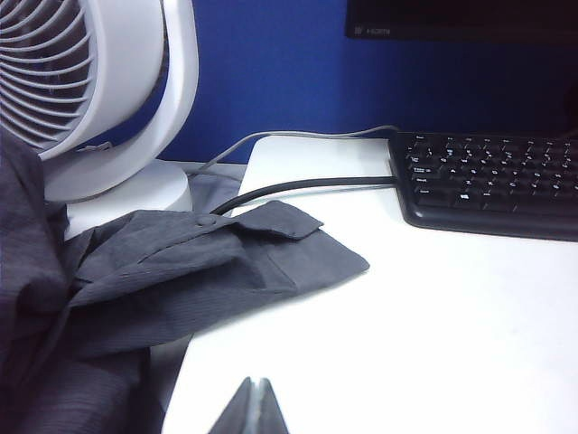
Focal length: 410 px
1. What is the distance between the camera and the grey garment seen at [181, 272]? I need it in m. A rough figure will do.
0.21 metres
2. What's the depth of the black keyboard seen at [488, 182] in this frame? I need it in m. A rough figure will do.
0.34 metres
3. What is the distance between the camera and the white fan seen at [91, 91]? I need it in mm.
257 millimetres
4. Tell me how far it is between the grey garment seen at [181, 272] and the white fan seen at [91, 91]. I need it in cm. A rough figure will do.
14 centimetres
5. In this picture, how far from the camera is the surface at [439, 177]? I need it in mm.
348 millimetres
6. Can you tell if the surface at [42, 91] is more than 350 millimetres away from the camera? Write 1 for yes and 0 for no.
0
